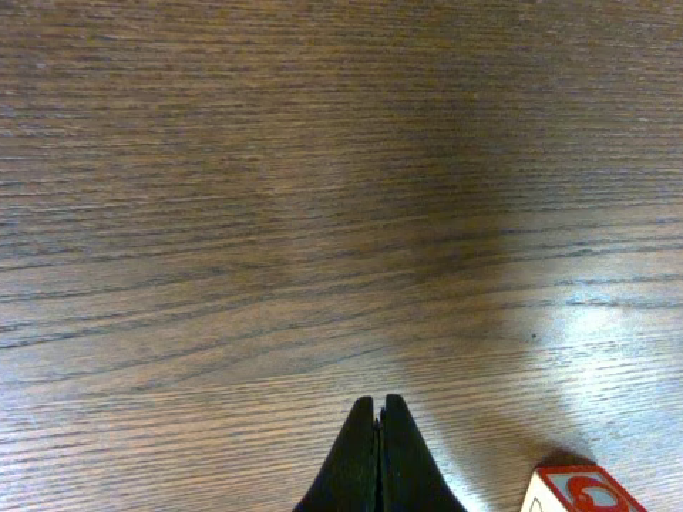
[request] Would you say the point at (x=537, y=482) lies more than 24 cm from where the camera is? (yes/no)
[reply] No
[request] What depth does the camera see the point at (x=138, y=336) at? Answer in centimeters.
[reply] Close to 11.4 cm.
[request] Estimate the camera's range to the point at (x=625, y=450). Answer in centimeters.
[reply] Maybe 16.0 cm.
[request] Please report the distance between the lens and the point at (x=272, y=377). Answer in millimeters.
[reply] 123 mm, roughly.
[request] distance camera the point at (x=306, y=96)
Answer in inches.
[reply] 4.2 in or so.
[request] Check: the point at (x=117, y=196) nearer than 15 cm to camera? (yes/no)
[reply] Yes
